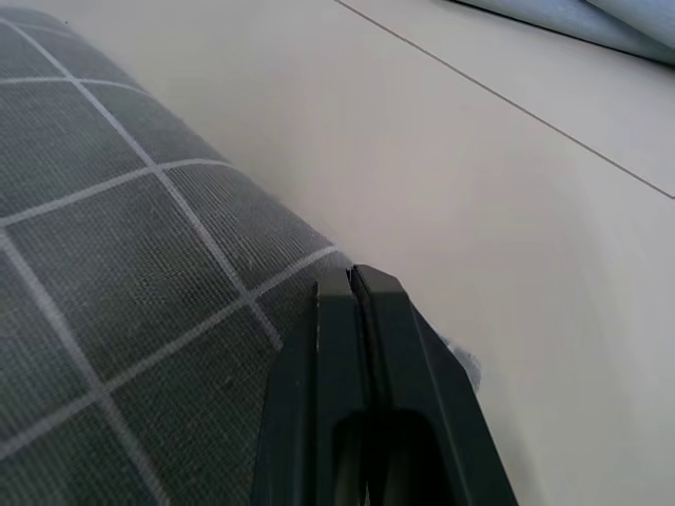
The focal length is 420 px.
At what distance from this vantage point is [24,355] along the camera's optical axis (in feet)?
0.25

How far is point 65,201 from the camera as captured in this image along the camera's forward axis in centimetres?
9.7

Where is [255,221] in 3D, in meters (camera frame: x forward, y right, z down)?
(0.108, -0.020, -0.008)

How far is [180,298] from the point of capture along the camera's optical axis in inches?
3.52

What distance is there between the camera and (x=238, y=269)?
0.318 feet

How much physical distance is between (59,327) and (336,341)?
0.180 ft

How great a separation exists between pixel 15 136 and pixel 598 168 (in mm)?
250

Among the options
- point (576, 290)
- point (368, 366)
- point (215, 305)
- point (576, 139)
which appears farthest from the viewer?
point (576, 139)

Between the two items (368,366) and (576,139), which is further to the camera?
(576,139)

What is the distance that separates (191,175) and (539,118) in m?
0.21

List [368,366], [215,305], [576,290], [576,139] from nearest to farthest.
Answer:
[368,366] → [215,305] → [576,290] → [576,139]

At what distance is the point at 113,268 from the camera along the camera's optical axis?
0.09 m

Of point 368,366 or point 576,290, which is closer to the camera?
point 368,366

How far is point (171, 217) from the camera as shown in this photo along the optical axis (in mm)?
100

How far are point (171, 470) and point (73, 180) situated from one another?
7.2 cm

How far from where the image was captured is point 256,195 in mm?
117

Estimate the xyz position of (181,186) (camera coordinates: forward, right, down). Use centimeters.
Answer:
(10.7, -3.9, -1.7)

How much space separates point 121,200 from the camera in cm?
10.0

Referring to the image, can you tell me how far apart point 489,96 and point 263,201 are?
0.627ft

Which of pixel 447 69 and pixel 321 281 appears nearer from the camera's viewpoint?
pixel 321 281

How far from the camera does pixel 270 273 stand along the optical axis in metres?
0.10

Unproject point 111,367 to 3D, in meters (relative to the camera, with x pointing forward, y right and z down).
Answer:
(0.078, -0.042, 0.022)

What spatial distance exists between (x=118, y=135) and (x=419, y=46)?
0.23 metres
